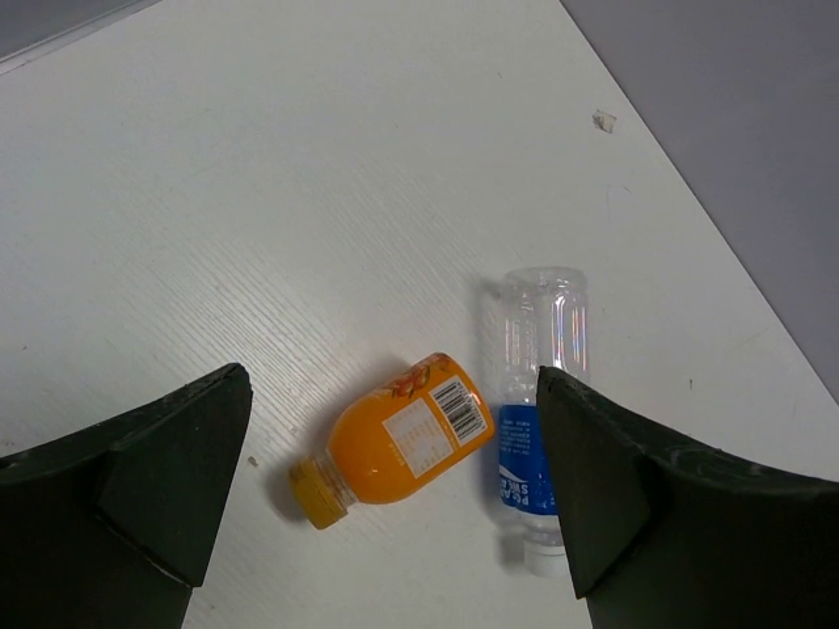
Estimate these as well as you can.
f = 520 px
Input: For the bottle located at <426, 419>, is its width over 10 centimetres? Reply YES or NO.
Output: NO
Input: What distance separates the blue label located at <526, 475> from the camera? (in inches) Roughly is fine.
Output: 13 inches
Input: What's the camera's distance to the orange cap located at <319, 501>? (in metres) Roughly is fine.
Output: 0.28 metres
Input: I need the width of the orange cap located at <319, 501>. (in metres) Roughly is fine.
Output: 0.02 metres
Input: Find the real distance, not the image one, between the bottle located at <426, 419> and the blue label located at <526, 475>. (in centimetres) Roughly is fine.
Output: 10 centimetres
